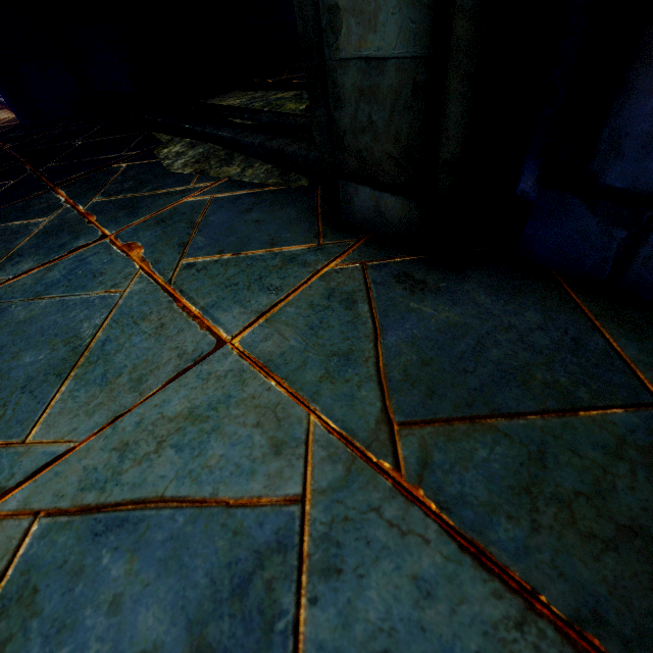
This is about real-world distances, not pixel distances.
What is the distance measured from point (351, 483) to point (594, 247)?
911 mm

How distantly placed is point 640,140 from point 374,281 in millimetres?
704

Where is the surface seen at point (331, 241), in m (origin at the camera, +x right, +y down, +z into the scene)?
(0.02, -0.34, 1.31)

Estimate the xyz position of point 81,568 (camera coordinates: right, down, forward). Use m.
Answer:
(-0.46, 0.46, 0.61)

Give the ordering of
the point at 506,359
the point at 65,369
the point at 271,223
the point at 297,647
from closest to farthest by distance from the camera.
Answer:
the point at 297,647 → the point at 506,359 → the point at 65,369 → the point at 271,223

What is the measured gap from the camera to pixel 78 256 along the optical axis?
1528 mm

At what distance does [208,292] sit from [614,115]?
122 cm

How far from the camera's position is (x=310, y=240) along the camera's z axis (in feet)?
4.38

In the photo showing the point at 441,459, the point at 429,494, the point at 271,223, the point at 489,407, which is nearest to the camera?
the point at 429,494

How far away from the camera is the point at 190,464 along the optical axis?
0.73m

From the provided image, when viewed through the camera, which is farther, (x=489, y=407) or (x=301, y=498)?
(x=489, y=407)

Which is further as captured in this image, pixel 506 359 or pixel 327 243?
pixel 327 243

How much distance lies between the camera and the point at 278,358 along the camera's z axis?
0.94 meters

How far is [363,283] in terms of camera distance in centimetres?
111

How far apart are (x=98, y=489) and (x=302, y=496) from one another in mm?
460

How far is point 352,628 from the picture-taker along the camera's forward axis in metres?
0.50

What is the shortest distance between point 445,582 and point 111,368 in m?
1.01

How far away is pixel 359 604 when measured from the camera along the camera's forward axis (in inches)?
20.6

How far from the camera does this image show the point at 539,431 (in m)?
0.69

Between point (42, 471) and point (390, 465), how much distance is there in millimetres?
825

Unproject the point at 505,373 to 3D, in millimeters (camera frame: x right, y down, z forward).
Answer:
(435, 115, 794)

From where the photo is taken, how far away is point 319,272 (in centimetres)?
118
